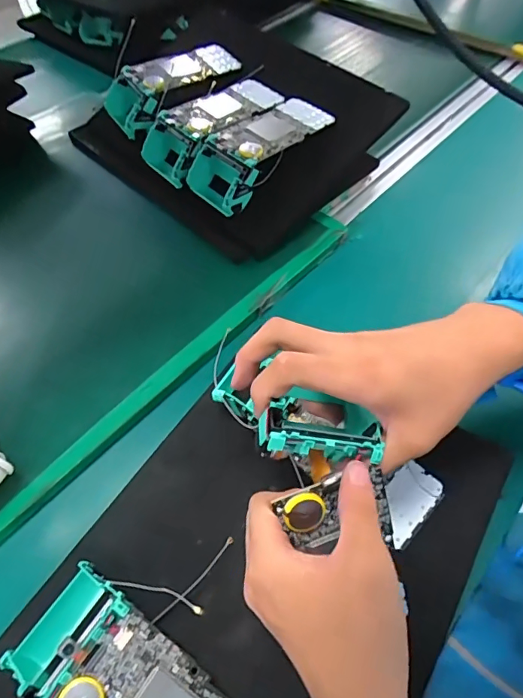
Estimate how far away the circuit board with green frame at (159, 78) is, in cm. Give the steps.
Edge pixels: (110, 117), (219, 45)
Physical size ≈ 16.4 cm
Size in the image = √((219 - 110)² + (117 - 45)²) = 131 px
Focal length ≈ 450 px
Distance = focal length × physical size / size in the image = 450 × 16.4 / 131 = 56.3 cm
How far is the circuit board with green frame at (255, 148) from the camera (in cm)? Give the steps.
Edge pixels: (201, 197), (303, 100)
Physical size ≈ 16.0 cm
Size in the image = √((303 - 201)² + (197 - 100)²) = 141 px
Distance = focal length × physical size / size in the image = 450 × 16.0 / 141 = 51.1 cm
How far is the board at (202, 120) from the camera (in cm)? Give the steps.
Edge pixels: (151, 168), (254, 80)
Physical size ≈ 15.8 cm
Size in the image = √((254 - 151)² + (168 - 80)²) = 135 px
Distance = focal length × physical size / size in the image = 450 × 15.8 / 135 = 52.7 cm
